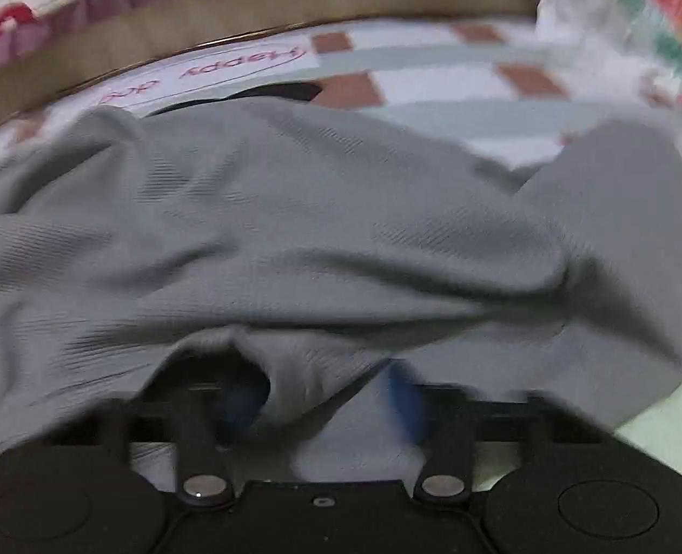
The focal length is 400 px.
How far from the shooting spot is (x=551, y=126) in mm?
286

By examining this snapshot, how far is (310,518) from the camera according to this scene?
0.165ft

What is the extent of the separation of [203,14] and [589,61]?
48.2 centimetres

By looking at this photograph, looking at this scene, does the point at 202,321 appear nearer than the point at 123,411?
No

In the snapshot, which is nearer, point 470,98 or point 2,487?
point 2,487

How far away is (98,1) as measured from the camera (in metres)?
0.365

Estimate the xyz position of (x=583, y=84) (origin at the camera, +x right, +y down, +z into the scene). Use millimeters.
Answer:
(254, -198, 336)

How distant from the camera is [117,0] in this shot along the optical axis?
37.3 centimetres

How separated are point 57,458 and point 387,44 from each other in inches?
18.06

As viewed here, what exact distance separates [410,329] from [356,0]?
47.3cm

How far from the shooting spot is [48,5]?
33.7 centimetres

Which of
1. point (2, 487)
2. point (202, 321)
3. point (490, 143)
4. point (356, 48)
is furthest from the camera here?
point (356, 48)

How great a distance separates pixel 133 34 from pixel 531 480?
58.9cm

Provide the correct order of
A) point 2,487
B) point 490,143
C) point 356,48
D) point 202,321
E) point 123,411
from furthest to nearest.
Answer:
point 356,48
point 490,143
point 202,321
point 123,411
point 2,487

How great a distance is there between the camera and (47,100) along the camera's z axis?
436 mm

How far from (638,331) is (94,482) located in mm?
197

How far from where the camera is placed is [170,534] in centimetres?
4.4

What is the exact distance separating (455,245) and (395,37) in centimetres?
36.5

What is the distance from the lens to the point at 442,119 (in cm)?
29.5

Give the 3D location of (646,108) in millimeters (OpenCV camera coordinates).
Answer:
(325, -177, 315)

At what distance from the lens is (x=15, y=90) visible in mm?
413

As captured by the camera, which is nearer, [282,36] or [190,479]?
[190,479]

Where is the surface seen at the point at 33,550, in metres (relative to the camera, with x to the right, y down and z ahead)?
(-0.041, 0.037, 0.034)
